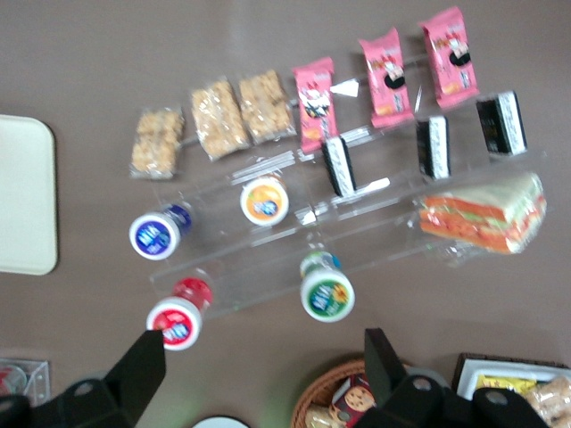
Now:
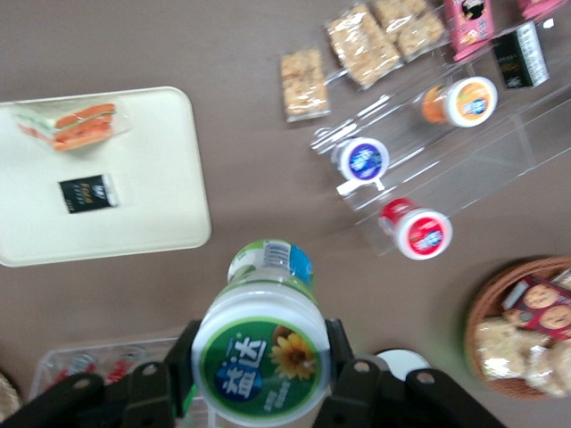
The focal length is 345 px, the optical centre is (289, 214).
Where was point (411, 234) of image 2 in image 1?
[158, 321]
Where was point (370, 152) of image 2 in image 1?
[157, 232]
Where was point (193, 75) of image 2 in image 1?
[61, 112]
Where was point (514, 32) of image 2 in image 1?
[326, 143]
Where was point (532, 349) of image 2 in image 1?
out of view
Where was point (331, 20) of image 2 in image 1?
[195, 89]
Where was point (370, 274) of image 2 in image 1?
[210, 336]
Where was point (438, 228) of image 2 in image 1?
[186, 323]
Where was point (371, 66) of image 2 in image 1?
[220, 141]
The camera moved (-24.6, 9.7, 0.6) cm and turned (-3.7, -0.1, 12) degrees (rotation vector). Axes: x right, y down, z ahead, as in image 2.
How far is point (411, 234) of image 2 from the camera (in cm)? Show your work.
Match in image 1: (158, 321)
Lens distortion: small
With the camera's turn undone = (158, 321) rotated by (3.7, 0.1, -12) degrees = (184, 321)
Shift in x = 184 - 411 = -227 px
Pixels from centre = 184 - 289 = -105 px
Depth = (focal length × move right - pixels from centre × move ahead) / shift = (345 × (-24.6) - (-105) × 0.6) / (-227) = (-8487 - (-63)) / (-227) = -8424 / (-227) = 37.1 cm
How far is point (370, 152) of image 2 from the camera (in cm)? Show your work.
Match in image 1: (157, 232)
Lens distortion: small
With the camera's turn undone = (157, 232) rotated by (3.7, 0.1, -12) degrees = (162, 237)
Shift in x = 162 - 370 = -208 px
Pixels from centre = 162 - 289 = -127 px
Depth = (focal length × move right - pixels from centre × move ahead) / shift = (345 × (-24.6) - (-127) × 0.6) / (-208) = (-8487 - (-76.2)) / (-208) = -8410.8 / (-208) = 40.4 cm
